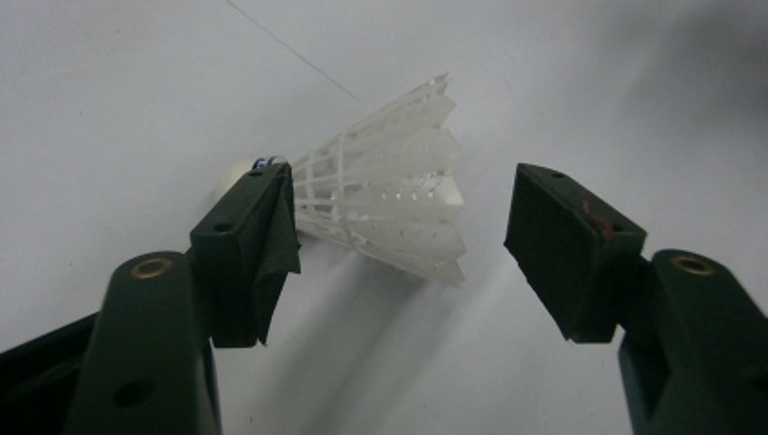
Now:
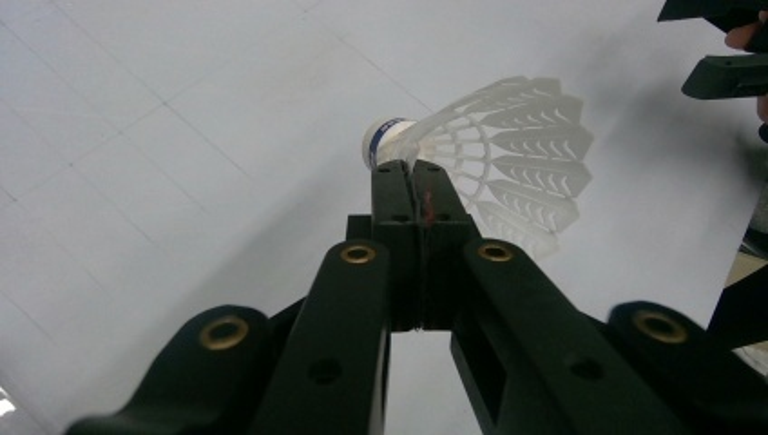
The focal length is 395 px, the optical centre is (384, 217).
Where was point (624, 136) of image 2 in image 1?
[658, 89]
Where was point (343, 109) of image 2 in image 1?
[168, 82]
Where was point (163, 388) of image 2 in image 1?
on the gripper
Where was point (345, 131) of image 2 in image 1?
[168, 120]
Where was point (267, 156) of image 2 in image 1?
[20, 178]
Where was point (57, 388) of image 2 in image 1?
out of view
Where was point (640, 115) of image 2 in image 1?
[686, 50]
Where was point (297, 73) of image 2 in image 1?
[91, 24]
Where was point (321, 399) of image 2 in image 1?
on the gripper
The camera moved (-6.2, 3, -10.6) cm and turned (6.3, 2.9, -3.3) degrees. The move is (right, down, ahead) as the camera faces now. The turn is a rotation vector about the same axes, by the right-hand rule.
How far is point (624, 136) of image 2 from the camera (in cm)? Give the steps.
In image 1: (658, 89)
Lens distortion: small
Corrected for the turn = (658, 89) rotated by (-6.3, -2.9, 3.3) degrees = (628, 153)
Parallax in y = 153 − 136 = 17 px
Pixels from centre = 153 − 217 = -64 px
Depth = (focal length × move down − pixels from centre × move ahead) / parallax = (395 × 3 − (-64) × (-10.6)) / 17 = (1185 − 678.4) / 17 = 506.6 / 17 = 29.8 cm
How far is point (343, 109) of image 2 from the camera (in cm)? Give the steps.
In image 1: (168, 82)
Lens distortion: small
Corrected for the turn = (168, 82) rotated by (-6.3, -2.9, 3.3) degrees = (156, 113)
Parallax in x = 156 − 343 = -187 px
Pixels from centre = 156 − 384 = -228 px
Depth = (focal length × move right − pixels from centre × move ahead) / parallax = (395 × (-6.2) − (-228) × (-10.6)) / (-187) = (-2449 − 2416.8) / (-187) = -4865.8 / (-187) = 26.0 cm
